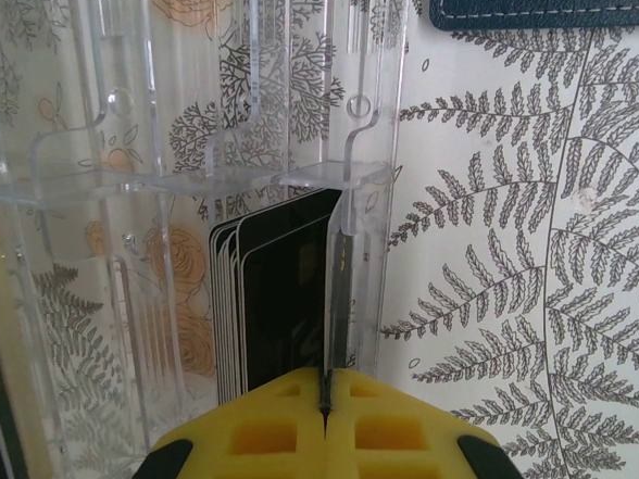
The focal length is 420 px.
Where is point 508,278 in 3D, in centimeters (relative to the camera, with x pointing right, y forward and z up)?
(5.7, 12.9, -1.2)

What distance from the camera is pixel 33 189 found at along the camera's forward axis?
18.3 centimetres

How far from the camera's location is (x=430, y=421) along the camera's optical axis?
0.223 feet

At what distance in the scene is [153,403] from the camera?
0.20 m

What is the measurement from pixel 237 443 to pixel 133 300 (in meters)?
0.14

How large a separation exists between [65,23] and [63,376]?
0.560 ft

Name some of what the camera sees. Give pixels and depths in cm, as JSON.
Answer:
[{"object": "card holder", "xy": [183, 181], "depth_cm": 15.9}, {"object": "black credit card", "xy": [288, 297], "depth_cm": 11.1}]

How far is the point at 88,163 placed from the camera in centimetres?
17.3

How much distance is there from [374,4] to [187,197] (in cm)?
9.3

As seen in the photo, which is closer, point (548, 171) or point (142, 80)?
point (548, 171)

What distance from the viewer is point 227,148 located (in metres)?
0.15

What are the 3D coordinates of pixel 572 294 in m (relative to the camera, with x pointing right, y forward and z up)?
(0.074, 0.123, -0.016)

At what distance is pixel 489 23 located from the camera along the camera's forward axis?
10.5cm

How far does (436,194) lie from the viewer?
128mm

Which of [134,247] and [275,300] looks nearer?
[275,300]

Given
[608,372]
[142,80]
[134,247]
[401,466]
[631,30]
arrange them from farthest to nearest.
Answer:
[134,247] → [142,80] → [608,372] → [631,30] → [401,466]

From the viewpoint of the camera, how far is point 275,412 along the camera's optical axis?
0.07 meters

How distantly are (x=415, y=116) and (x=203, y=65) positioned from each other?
0.240 ft
